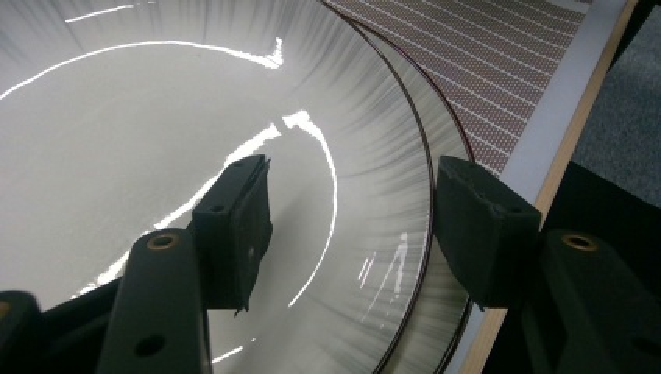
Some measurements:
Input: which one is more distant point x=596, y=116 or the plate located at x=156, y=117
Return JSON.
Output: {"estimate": "point x=596, y=116"}
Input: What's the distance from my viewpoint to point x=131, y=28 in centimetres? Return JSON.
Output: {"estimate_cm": 18.9}
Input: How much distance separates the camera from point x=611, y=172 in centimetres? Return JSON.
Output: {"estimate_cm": 96.8}
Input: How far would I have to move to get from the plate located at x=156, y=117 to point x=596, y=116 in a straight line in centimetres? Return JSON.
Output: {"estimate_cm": 129.2}
